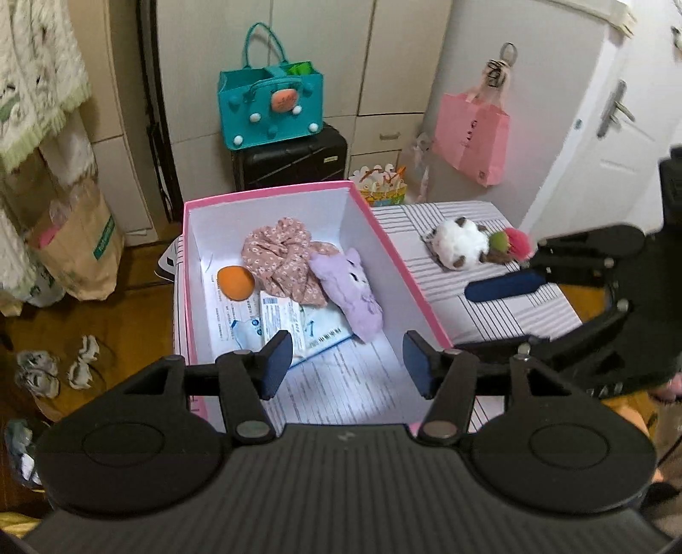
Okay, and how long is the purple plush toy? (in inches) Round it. 4 inches
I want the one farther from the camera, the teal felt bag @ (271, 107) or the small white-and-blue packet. The teal felt bag
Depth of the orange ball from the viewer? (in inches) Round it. 13 inches
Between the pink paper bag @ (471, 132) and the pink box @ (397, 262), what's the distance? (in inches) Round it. 34 inches
